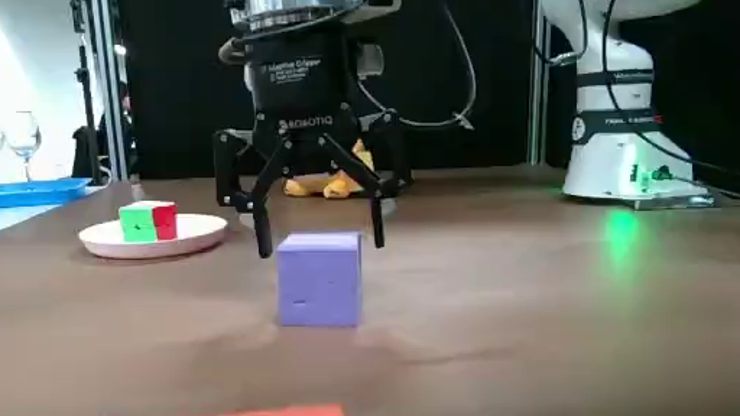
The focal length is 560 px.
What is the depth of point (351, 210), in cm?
94.4
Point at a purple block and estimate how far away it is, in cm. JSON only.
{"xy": [317, 263], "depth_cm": 41.3}
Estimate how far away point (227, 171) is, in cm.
45.6
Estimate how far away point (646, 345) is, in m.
0.37
